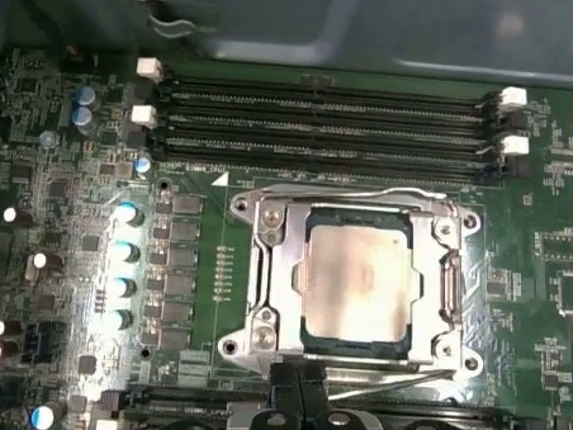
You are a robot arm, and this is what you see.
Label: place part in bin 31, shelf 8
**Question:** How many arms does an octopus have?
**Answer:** An octopus has eight arms.

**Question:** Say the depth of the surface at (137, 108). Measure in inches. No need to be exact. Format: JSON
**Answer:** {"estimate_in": 7}

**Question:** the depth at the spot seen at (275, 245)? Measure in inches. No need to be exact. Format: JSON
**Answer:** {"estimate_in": 8}

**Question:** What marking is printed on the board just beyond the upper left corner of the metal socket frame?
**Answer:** A solid white triangle

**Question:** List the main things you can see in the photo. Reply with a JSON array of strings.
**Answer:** ["circuit board", "processor", "metal socket frame", "memory slots", "capacitors", "gripper tips"]

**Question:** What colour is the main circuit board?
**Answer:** The circuit board is green.

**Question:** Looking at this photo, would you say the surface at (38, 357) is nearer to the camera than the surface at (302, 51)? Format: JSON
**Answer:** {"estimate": true}

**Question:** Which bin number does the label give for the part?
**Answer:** Bin 31

